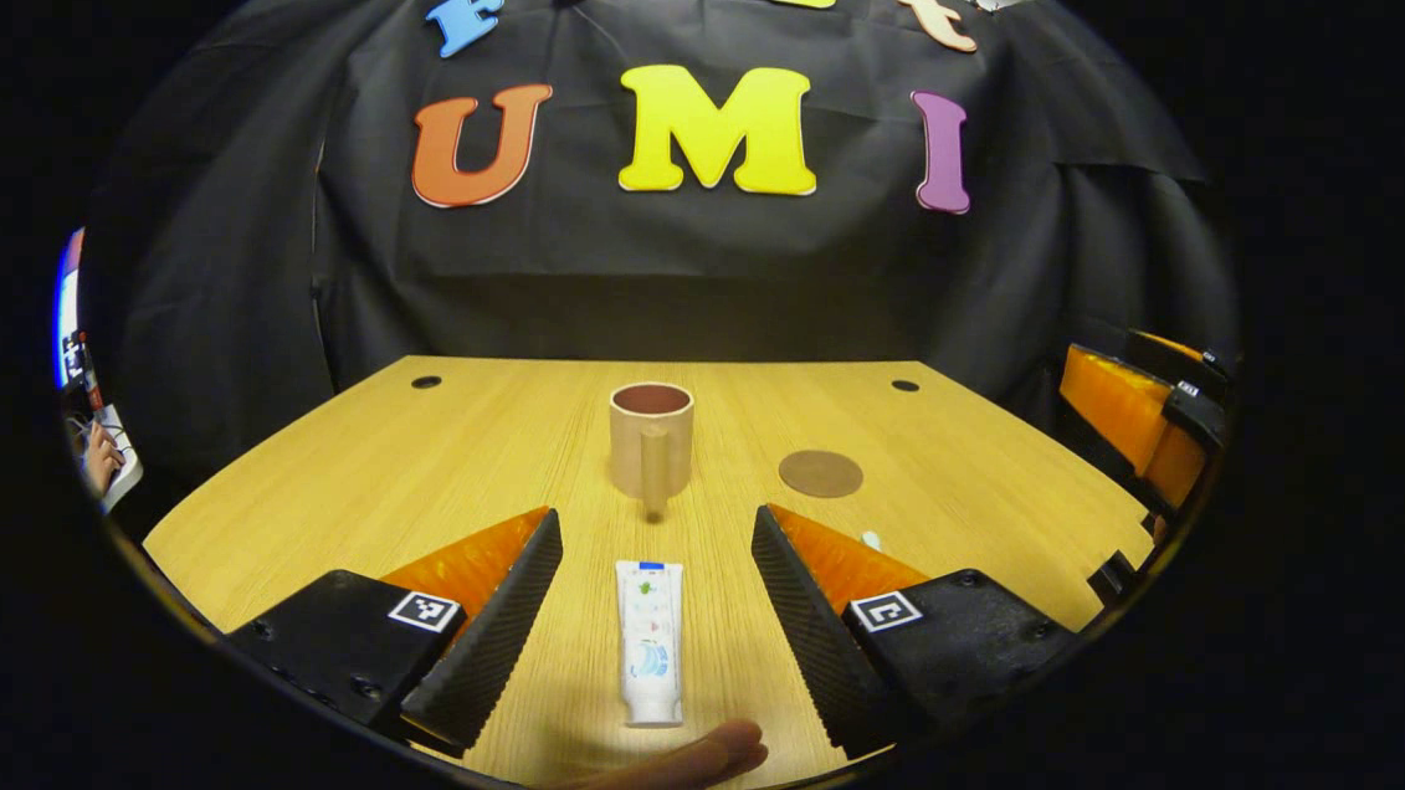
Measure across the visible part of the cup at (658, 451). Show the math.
True size ≈ 6.7 cm
Edge pixels: (611, 451), (691, 451)
Apparent size = 691 - 611 = 80 px
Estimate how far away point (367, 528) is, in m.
0.23
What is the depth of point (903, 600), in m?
0.06
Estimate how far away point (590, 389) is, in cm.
56.2
